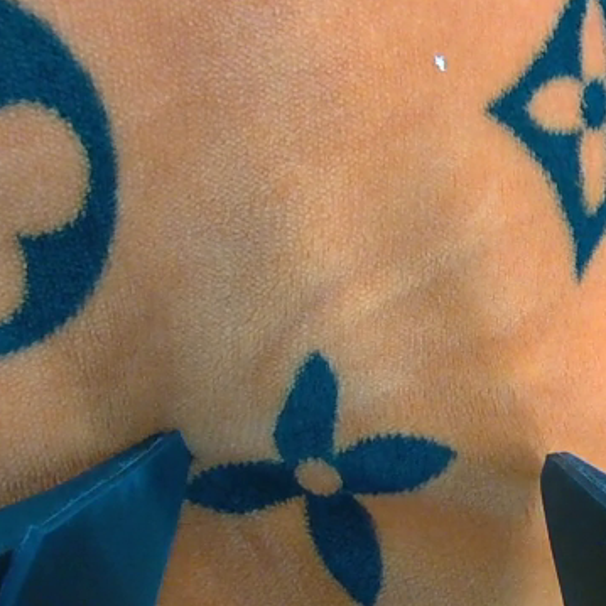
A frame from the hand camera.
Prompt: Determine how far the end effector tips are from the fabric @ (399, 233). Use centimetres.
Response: 5.0

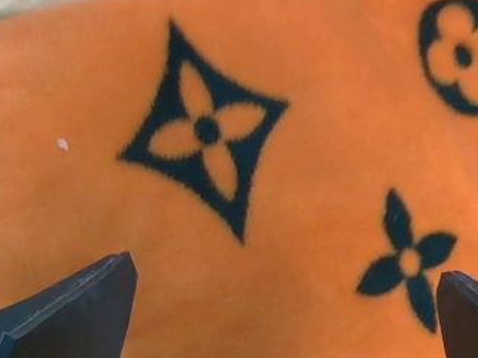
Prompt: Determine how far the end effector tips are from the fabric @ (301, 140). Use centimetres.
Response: 7.3

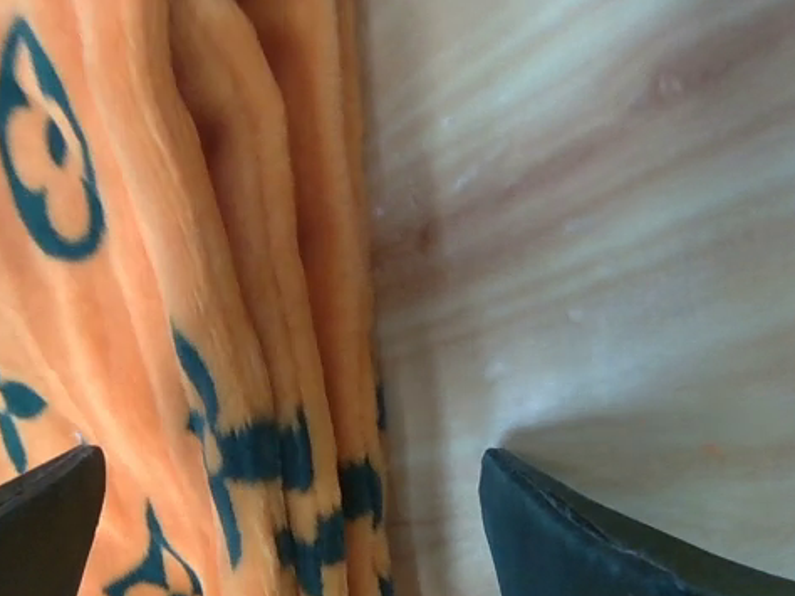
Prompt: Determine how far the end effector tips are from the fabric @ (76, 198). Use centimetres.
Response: 8.5

